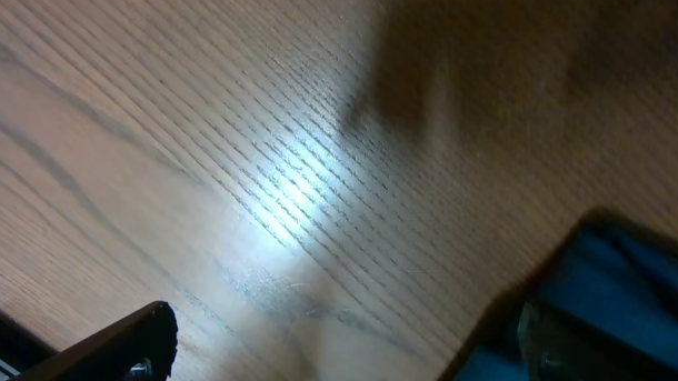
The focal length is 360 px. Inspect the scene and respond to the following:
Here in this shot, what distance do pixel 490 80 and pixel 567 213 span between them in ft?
0.217

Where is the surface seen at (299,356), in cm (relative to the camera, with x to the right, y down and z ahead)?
(-2.3, 9.8, 21.4)

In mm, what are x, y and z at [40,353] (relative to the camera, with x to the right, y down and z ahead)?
(-220, 120, 263)

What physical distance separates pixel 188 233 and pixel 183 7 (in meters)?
0.112

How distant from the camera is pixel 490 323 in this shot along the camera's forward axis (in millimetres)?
179

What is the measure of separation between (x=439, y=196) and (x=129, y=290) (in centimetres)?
19.6

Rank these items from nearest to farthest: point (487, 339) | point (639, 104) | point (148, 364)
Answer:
point (148, 364) < point (639, 104) < point (487, 339)

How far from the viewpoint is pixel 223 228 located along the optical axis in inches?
7.51

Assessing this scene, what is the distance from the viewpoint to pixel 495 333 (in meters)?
0.181

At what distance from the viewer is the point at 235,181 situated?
0.587 feet

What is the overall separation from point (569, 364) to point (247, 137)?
0.145 metres

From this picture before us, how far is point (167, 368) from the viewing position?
0.093 metres

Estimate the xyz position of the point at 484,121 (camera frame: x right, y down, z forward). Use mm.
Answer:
(59, -28, 145)

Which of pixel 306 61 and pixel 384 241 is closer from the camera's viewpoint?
pixel 306 61

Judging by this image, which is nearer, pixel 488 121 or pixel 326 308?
pixel 488 121

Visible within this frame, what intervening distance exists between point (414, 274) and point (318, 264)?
0.049 metres

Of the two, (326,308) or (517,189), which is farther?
(326,308)

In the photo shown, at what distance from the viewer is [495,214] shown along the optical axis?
15.8cm

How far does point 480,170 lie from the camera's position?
153mm

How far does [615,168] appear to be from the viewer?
0.141 m

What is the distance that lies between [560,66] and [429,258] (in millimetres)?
96

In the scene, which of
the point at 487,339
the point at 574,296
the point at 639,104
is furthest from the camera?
the point at 487,339

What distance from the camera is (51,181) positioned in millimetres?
203
